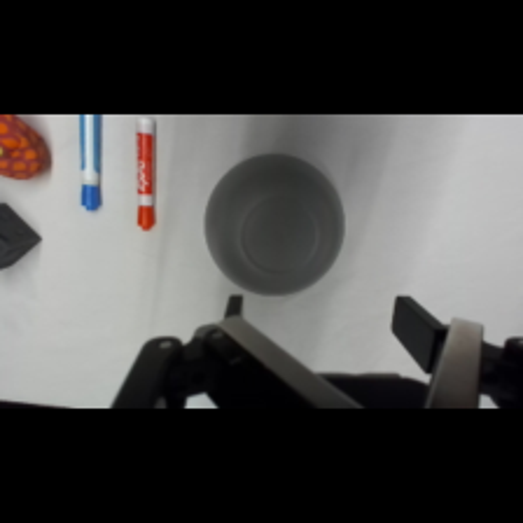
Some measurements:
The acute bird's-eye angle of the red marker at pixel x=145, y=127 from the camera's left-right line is 85 deg.
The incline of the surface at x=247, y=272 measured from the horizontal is 22 deg.
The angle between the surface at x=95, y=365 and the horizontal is 0 deg.
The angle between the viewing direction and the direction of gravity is 15 deg.
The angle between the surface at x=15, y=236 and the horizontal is 85 deg.
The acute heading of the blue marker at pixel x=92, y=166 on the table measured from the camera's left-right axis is 83 deg.
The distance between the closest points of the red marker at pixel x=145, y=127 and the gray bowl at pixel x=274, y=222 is 6.1 cm.
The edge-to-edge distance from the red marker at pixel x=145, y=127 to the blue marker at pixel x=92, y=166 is 4.3 cm.
